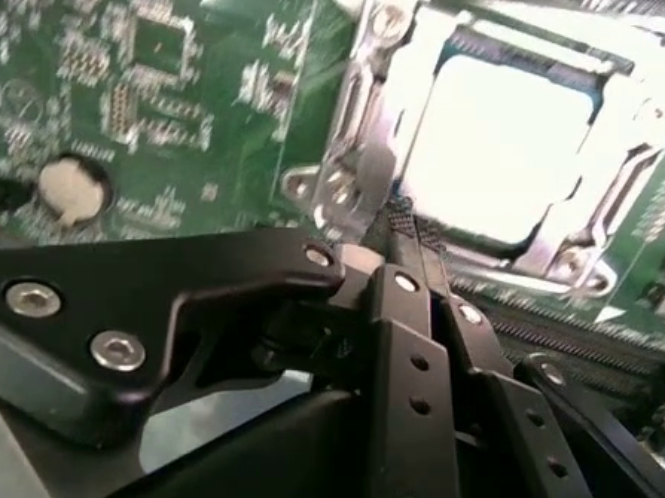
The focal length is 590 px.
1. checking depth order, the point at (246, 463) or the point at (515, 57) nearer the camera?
the point at (246, 463)
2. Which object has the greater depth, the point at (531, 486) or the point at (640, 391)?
the point at (640, 391)
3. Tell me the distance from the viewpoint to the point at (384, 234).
about 14.7 cm
